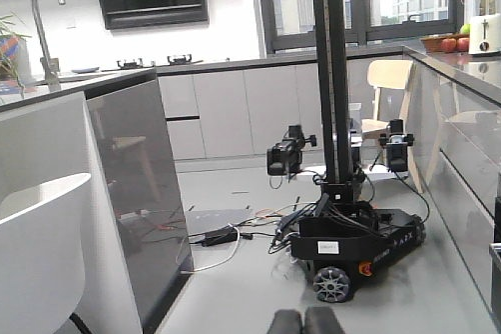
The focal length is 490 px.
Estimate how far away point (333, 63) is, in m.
1.960
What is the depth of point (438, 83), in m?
2.164
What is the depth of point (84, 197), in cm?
106.8
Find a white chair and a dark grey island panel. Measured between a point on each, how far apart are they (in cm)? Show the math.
White chair: pixel (34, 271), depth ≈ 95.7 cm
Dark grey island panel: pixel (135, 191), depth ≈ 178.4 cm
Difference across the image ≈ 21.9 cm
Depth difference = 178.4 - 95.7 = 82.7 cm
Straight-line distance = √(difference across the image² + depth difference²) = √(21.9² + 82.7²) = 85.6 cm
